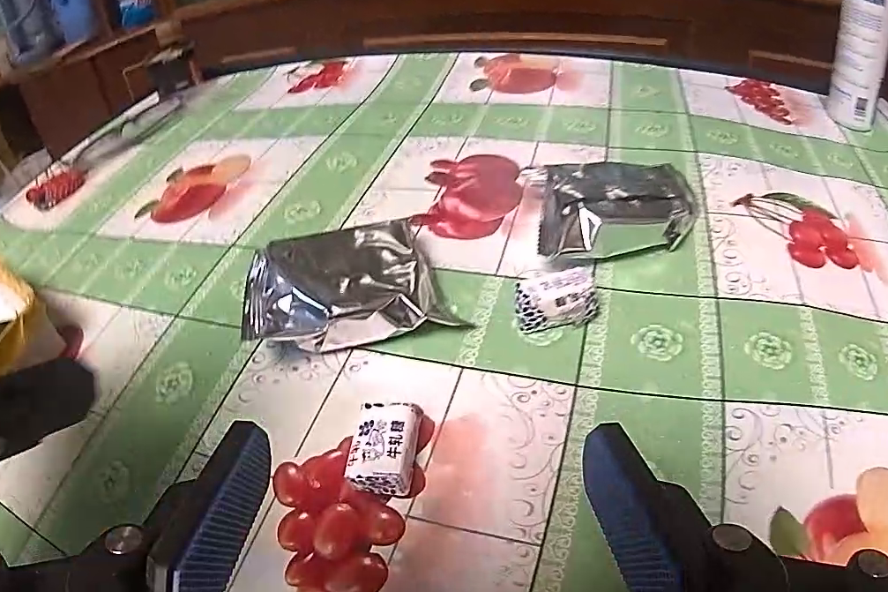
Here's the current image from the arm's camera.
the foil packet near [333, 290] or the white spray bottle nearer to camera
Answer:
The foil packet
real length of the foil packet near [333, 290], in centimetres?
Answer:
8.5 centimeters
